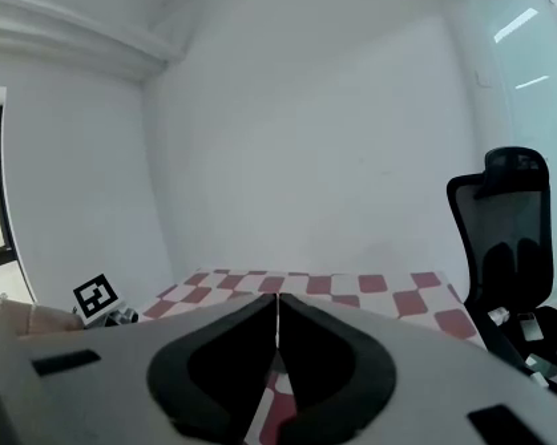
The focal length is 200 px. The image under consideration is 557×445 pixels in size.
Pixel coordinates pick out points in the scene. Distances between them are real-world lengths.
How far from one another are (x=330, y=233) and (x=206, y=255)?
36.38 inches

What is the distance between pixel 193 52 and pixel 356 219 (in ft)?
5.174

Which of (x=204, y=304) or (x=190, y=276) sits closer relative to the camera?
(x=204, y=304)

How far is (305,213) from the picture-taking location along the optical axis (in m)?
1.124

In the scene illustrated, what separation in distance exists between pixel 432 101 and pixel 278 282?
3.562ft

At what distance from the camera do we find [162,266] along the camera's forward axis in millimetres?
1596

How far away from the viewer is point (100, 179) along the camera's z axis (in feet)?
3.601

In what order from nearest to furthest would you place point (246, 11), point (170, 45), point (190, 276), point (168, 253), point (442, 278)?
1. point (442, 278)
2. point (190, 276)
3. point (246, 11)
4. point (170, 45)
5. point (168, 253)

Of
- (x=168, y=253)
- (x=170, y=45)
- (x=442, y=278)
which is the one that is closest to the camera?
(x=442, y=278)

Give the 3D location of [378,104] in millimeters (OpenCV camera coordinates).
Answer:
(503, -577, 832)

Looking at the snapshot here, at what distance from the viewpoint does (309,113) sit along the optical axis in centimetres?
95.6

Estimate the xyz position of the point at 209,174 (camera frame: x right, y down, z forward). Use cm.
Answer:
(-46.4, -31.3, 127.2)

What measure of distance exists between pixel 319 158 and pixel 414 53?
0.761 meters

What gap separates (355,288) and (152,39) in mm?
1725

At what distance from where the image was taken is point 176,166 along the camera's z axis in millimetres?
1357

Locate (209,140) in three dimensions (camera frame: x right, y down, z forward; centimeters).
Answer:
(-45.7, -53.1, 120.1)

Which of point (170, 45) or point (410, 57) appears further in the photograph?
point (170, 45)

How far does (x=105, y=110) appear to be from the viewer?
1.057 metres

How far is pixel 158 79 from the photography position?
121.5 centimetres

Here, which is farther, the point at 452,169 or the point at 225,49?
the point at 225,49

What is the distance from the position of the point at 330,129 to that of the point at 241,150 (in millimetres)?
539

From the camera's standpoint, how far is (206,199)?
4.378 ft

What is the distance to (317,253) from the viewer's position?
1.169 m
